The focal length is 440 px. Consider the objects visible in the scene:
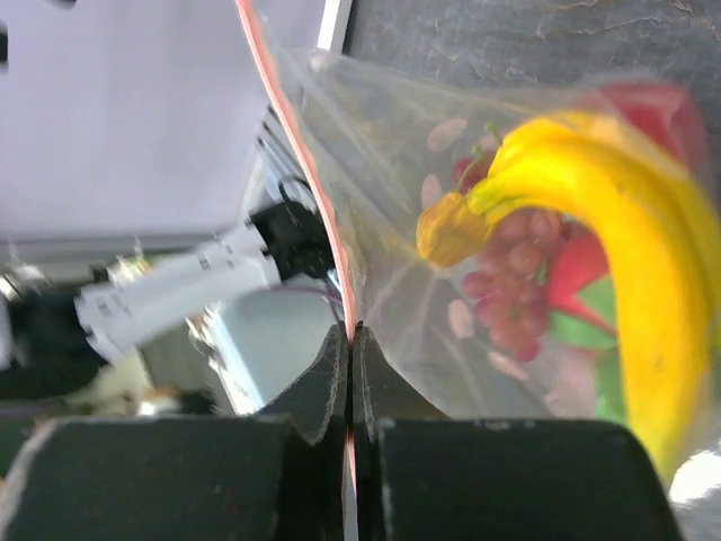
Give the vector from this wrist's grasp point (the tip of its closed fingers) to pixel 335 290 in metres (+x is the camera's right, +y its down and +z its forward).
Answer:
(-0.032, 0.006, 0.491)

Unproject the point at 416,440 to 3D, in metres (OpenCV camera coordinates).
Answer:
(0.004, 0.012, 0.033)

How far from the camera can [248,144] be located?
76.7 centimetres

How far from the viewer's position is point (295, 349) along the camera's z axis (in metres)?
0.747

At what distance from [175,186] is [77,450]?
78.9 cm

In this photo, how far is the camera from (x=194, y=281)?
456mm

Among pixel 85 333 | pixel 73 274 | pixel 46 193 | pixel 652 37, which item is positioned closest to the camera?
pixel 652 37

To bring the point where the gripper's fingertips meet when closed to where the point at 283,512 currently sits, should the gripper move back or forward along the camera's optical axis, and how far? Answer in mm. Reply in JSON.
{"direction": "back", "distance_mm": 112}

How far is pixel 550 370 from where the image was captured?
1.281ft

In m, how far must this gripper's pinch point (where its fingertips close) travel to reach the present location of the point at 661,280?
0.178

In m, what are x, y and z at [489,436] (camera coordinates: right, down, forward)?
(0.010, 0.012, 0.033)

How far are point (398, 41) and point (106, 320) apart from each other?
0.440 meters

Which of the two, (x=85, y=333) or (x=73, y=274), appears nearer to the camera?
(x=85, y=333)

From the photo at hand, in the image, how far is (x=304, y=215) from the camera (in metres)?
0.499

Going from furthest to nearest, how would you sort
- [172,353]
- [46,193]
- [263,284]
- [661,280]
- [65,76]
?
[172,353] > [46,193] > [65,76] > [263,284] > [661,280]

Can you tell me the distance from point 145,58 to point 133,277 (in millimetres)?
325

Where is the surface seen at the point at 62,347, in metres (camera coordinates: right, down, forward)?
(-0.277, 0.071, 0.408)

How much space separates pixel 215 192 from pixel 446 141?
1.592 ft

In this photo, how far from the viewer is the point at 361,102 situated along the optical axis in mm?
551

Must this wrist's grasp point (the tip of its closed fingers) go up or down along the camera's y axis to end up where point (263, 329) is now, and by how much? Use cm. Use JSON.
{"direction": "down", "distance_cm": 8.9}

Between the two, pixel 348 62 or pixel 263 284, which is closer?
pixel 263 284

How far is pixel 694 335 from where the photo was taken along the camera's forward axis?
22.5 centimetres

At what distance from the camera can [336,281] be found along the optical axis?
2.067 ft

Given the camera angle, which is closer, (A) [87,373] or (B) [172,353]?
(A) [87,373]

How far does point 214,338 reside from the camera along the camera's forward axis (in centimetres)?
101.1

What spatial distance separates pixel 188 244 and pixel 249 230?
400 mm

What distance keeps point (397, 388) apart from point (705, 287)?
224mm
